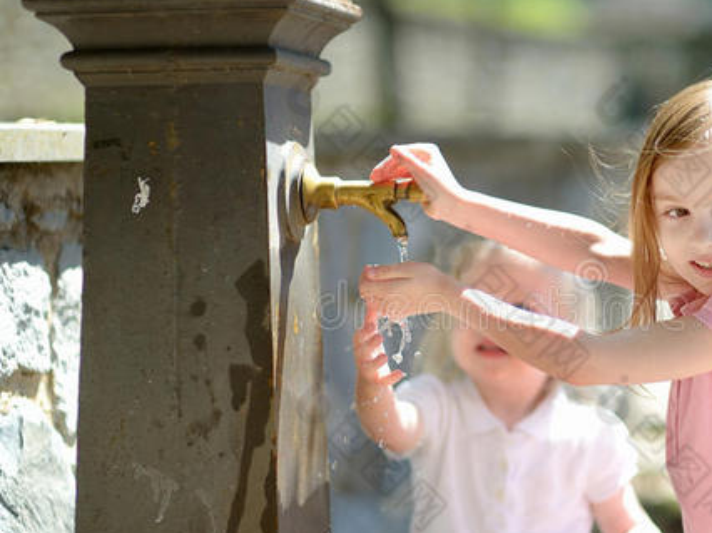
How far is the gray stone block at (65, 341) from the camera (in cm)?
468.0
